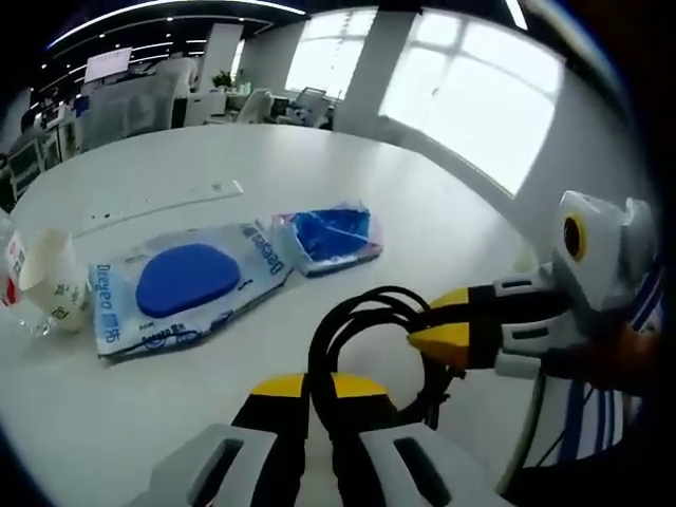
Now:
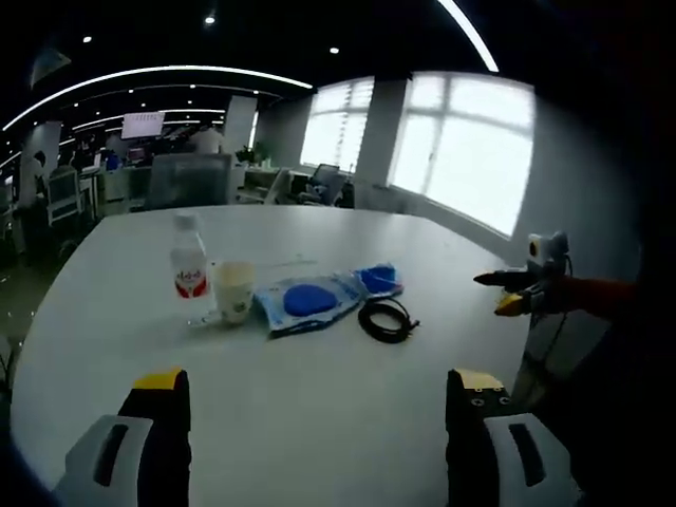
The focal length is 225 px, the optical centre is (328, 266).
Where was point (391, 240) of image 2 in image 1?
[370, 171]
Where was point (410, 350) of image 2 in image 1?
hidden
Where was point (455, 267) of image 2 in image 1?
[458, 222]
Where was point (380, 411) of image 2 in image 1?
out of view
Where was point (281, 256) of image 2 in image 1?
[182, 194]
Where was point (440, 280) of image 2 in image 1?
[438, 242]
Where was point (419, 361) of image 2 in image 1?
hidden
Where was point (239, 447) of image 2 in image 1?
out of view
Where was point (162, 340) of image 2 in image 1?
out of view
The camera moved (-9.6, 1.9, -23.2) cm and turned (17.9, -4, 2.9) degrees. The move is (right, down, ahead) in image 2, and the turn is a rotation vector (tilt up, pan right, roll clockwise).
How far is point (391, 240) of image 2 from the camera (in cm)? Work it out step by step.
Match in image 1: (370, 171)
Lens distortion: too large to triangulate
Depth by eye ≈ 79.4 cm
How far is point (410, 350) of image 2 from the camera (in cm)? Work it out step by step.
Match in image 1: hidden, so can't triangulate
Depth by eye ≈ 34.4 cm
